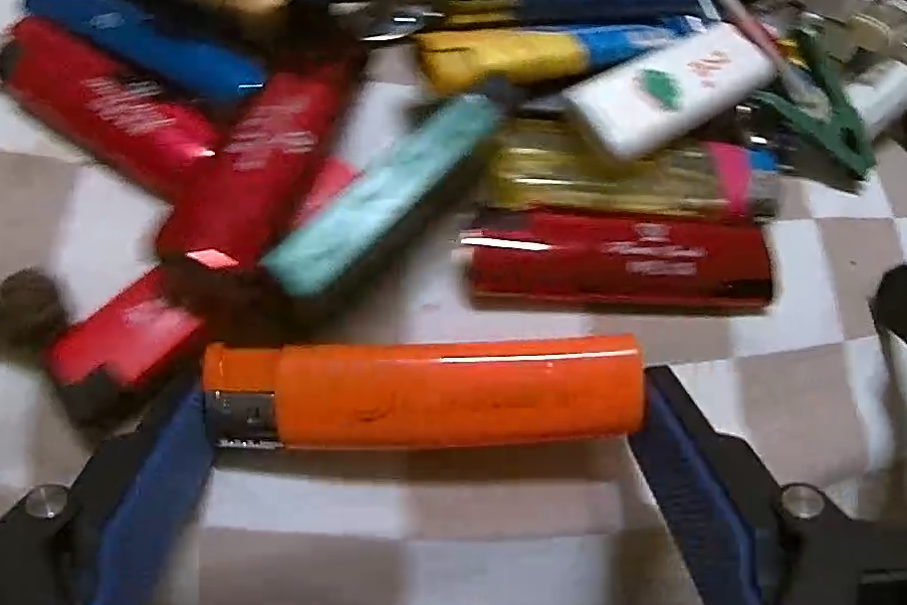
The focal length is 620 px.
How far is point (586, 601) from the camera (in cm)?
10.5
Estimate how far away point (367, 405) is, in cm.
10.3
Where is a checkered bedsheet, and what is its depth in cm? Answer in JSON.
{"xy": [515, 582], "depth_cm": 10.5}
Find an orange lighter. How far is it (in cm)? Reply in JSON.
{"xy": [504, 392], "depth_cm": 10.4}
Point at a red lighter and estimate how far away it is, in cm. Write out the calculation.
Location: (549, 255)
Opposite edges: (615, 304), (620, 214)
Size in the image = sqrt((620 - 615)^2 + (304 - 214)^2) = 90 px
Physical size: about 2.0 cm
Distance from the camera = focal length * physical size / size in the image = 620 * 2.0 / 90 = 13.8 cm
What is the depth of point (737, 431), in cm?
12.3
